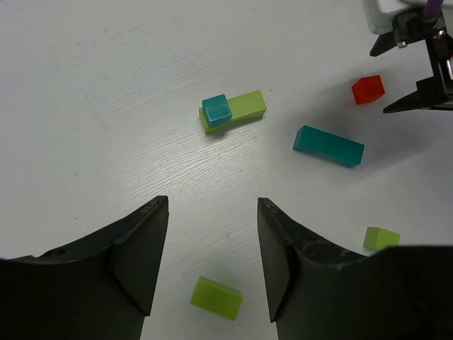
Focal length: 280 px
open gripper how much for the lime bar at pixel (213, 297)?
A) 8 millimetres
B) 29 millimetres
C) 15 millimetres
=> B) 29 millimetres
Guess how far the teal bar at pixel (313, 141) is from the lens.
A) 180 millimetres
B) 318 millimetres
=> B) 318 millimetres
Estimate the actual length of the teal bar at pixel (313, 141).
A) 12 millimetres
B) 79 millimetres
C) 23 millimetres
D) 42 millimetres
=> B) 79 millimetres
What's the minimum gripper opening that fits around the teal bar at pixel (313, 141)?
A) 27 millimetres
B) 12 millimetres
=> A) 27 millimetres
Give me the direct distance from the teal bar at pixel (313, 141) to the red cube at pixel (369, 90).
A) 156 millimetres
B) 97 millimetres
=> B) 97 millimetres
depth of the lime bar at pixel (213, 297)
A) 405 millimetres
B) 288 millimetres
C) 205 millimetres
D) 146 millimetres
=> B) 288 millimetres
